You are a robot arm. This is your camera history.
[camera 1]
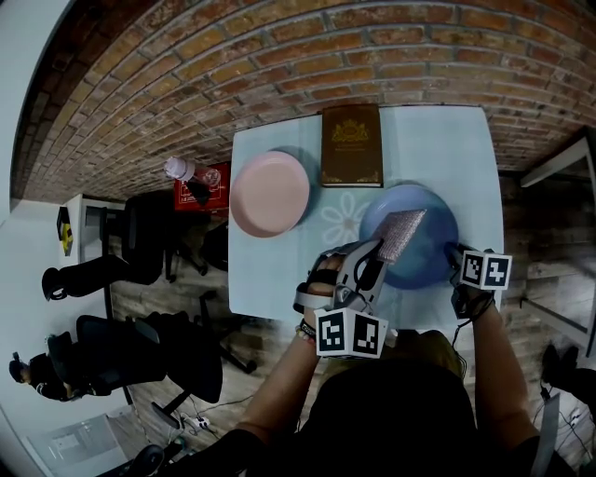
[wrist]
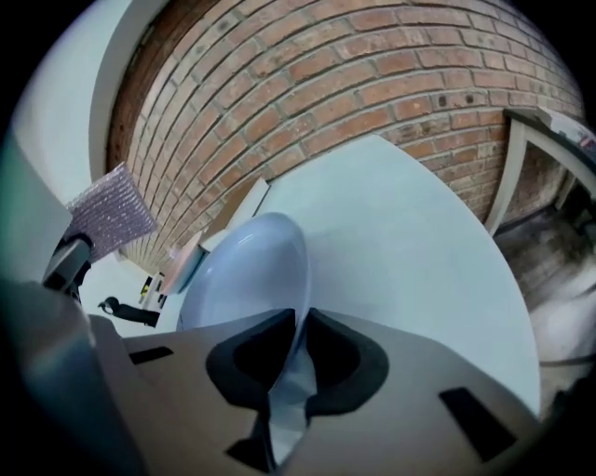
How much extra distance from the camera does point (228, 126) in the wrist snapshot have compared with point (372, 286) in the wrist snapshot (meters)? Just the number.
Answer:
0.193
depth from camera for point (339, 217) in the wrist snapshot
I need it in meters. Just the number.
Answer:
0.190
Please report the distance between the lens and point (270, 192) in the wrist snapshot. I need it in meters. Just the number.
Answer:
0.379
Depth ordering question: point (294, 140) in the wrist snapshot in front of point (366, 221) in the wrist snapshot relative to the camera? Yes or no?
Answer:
no
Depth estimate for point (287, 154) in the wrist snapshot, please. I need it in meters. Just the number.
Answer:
0.360
